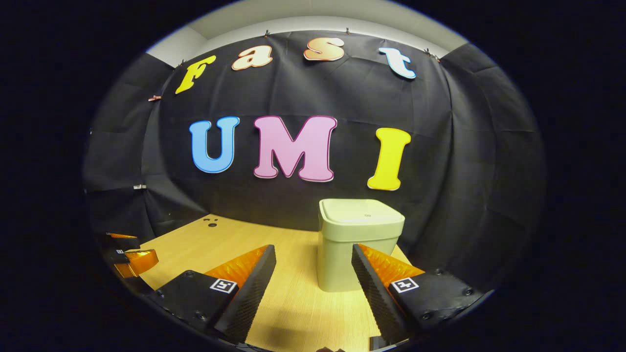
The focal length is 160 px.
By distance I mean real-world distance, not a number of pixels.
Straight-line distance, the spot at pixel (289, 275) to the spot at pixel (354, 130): 65 cm.
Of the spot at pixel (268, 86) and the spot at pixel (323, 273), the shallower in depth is the spot at pixel (323, 273).
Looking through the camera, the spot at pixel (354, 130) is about 59 cm away.
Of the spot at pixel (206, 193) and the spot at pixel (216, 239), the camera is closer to the spot at pixel (216, 239).
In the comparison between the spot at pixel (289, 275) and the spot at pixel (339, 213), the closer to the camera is the spot at pixel (339, 213).
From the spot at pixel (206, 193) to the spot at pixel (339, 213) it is 77 cm.
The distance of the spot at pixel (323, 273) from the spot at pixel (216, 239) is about 54 cm.
